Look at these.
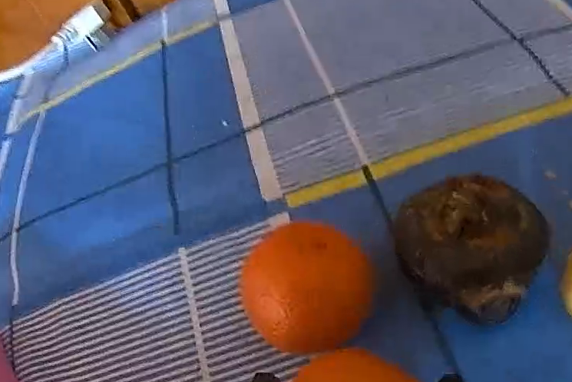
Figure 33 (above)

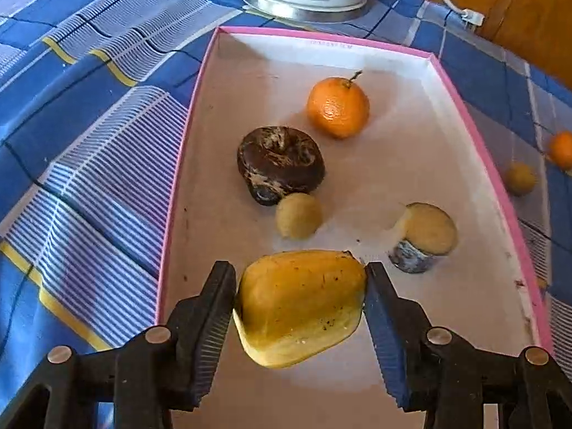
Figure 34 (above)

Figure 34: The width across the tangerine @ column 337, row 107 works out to 4.1 cm.
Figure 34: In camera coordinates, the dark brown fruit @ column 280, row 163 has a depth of 17.7 cm.
